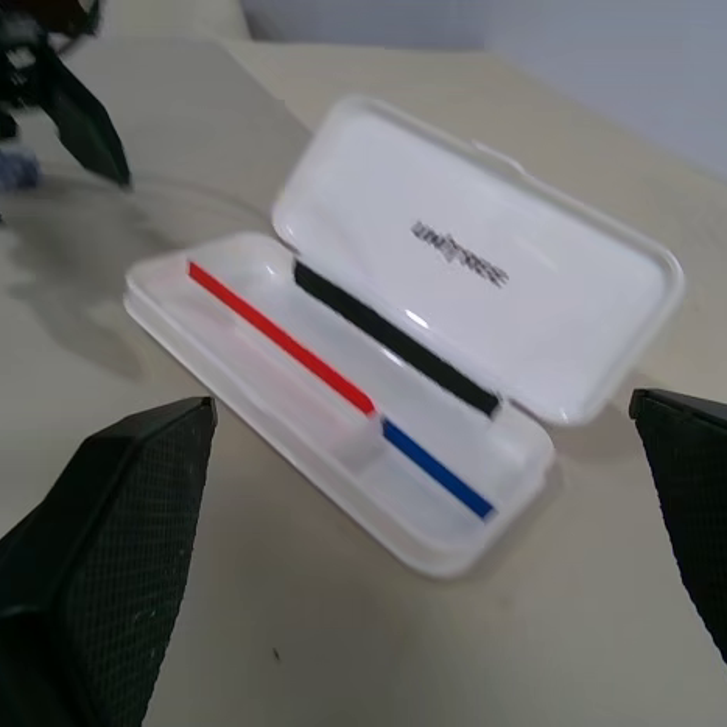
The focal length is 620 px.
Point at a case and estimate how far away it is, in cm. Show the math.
Position in the image: (435, 307)
Endpoints: (276, 447), (524, 171)
Span in the image = √((524 − 276)² + (447 − 171)²) = 371 px
True span ≈ 16.2 cm
Distance = focal length × true span ÷ span in the image = 620 × 16.2 ÷ 371 = 27.1 cm
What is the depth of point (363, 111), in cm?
31.1
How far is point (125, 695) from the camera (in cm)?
6.6
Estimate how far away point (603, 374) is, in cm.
24.9
